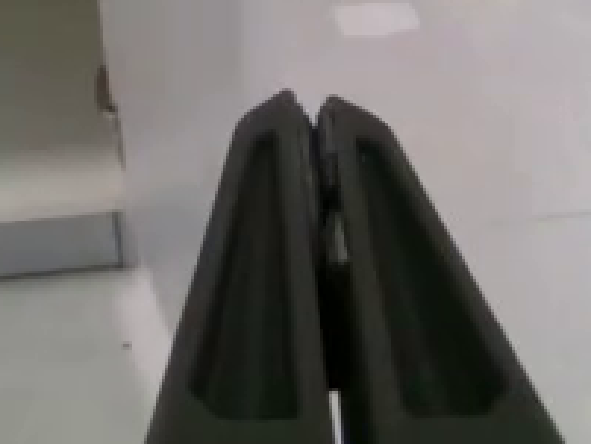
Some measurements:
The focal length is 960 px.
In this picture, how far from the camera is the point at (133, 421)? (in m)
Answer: Roughly 0.835 metres.
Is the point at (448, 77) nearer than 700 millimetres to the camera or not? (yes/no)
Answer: No.
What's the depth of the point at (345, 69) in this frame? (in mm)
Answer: Roughly 1172 millimetres.
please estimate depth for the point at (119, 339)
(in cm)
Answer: Roughly 89.3 centimetres.
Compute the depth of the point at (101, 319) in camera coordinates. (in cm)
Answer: Roughly 90.8 centimetres.
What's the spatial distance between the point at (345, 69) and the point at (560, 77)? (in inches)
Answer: Roughly 10.3 inches.
